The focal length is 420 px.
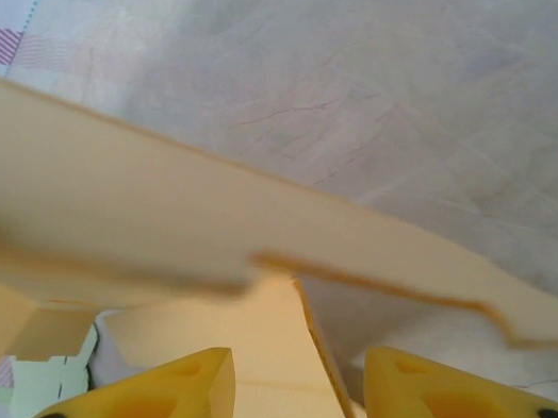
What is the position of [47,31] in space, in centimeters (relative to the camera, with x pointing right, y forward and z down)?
(-21.6, 39.3, -16.6)

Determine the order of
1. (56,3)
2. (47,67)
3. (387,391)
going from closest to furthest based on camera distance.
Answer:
(387,391)
(56,3)
(47,67)

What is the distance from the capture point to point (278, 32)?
0.158 meters

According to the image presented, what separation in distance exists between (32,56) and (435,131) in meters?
0.460

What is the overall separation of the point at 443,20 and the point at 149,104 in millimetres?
174

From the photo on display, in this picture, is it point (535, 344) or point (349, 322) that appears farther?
point (349, 322)

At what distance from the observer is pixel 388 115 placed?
123 mm

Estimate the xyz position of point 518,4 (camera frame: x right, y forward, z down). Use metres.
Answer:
(0.056, 0.096, -0.048)

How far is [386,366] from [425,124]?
0.067 meters

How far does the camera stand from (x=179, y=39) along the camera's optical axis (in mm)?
213

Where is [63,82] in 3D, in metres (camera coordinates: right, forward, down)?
(-0.184, 0.360, -0.108)

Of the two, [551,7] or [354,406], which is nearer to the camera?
[551,7]

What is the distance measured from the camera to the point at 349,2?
133 millimetres

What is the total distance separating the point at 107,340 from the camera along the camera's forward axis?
29.5 centimetres

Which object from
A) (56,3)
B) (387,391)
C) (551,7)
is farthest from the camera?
(56,3)

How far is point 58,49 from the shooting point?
368mm

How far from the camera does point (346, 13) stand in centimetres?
13.4

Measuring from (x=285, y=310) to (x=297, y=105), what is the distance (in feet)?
0.248

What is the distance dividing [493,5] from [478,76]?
0.017m

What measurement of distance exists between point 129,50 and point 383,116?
195 mm

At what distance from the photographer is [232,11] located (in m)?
0.179

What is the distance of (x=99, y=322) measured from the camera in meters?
0.305

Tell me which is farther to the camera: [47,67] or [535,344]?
[47,67]
